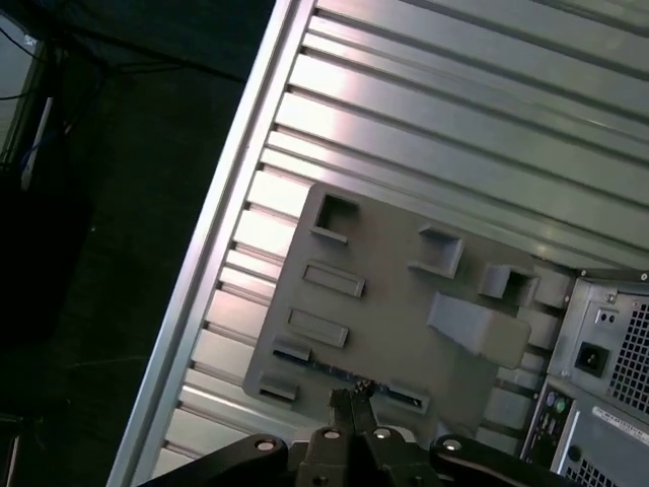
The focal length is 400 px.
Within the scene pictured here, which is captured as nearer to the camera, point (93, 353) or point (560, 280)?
point (560, 280)

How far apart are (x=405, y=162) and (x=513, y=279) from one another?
0.143 m

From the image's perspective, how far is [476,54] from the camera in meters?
0.380

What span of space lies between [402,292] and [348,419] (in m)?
0.242

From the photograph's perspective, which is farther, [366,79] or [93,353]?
[93,353]

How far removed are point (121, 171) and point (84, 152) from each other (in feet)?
0.433

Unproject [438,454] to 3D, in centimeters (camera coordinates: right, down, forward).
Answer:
(3.2, 5.6, 10.9)

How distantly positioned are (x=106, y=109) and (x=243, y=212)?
1.097 metres

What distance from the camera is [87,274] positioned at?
119.8 centimetres

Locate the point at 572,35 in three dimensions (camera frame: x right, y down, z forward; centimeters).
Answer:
(23.7, -20.3, 37.7)

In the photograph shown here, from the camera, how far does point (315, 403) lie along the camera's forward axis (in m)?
0.367

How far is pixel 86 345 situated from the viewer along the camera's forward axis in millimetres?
1188

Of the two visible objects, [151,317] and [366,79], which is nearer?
[366,79]

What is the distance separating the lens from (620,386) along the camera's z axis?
0.297 meters

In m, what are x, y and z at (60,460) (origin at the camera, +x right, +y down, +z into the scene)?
(-0.778, 0.626, 1.177)

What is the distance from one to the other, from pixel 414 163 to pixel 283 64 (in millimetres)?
158

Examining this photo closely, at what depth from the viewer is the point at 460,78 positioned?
380 millimetres

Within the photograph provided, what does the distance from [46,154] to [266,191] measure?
1.080 meters

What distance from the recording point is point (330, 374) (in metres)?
0.363

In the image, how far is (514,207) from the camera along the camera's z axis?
37.6 centimetres

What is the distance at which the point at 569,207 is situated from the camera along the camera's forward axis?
0.374 metres
